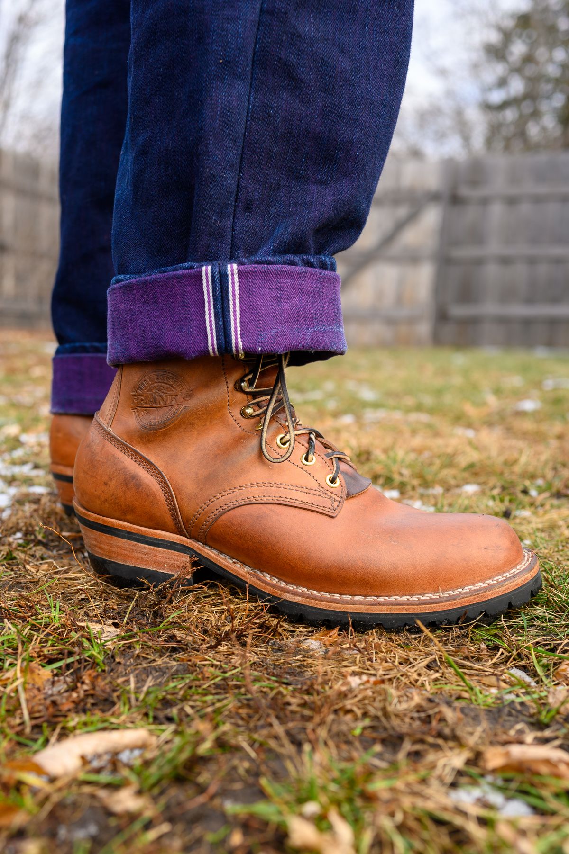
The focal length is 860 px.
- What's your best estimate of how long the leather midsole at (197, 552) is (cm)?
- 31.3 cm
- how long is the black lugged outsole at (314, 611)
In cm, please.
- 28.6 cm
